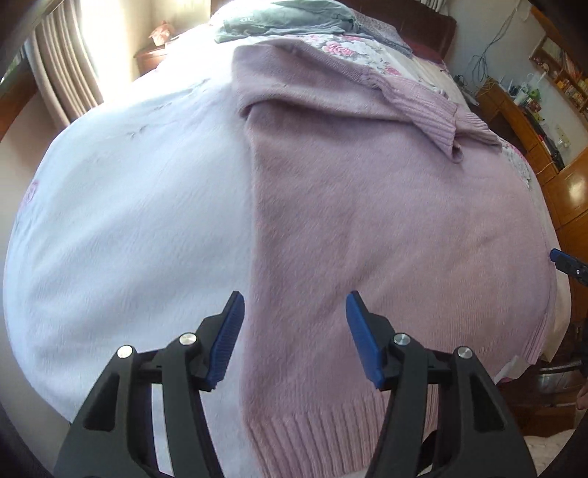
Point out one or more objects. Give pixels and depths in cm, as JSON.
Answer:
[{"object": "mauve knitted sweater", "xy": [385, 227], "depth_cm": 18.0}]

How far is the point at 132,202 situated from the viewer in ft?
0.574

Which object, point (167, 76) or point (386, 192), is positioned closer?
point (386, 192)

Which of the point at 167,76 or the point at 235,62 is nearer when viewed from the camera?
the point at 235,62

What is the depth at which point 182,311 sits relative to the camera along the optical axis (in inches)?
5.64

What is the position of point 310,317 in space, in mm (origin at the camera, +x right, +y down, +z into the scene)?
(10, 51, 146)

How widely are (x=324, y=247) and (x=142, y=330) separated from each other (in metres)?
0.156

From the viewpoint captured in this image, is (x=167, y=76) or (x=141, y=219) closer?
(x=141, y=219)

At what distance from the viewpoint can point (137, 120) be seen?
249mm

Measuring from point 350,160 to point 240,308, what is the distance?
0.548ft

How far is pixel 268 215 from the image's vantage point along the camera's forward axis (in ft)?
0.536

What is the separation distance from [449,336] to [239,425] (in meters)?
0.179

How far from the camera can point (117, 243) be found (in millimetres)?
154

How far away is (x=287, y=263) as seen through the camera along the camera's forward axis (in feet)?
0.510

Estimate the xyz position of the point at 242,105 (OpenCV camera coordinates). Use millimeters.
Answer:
(-54, -138, 196)

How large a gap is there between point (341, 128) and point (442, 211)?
13.8 centimetres

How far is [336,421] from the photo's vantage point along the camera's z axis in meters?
0.118

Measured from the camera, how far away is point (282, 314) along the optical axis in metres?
0.143
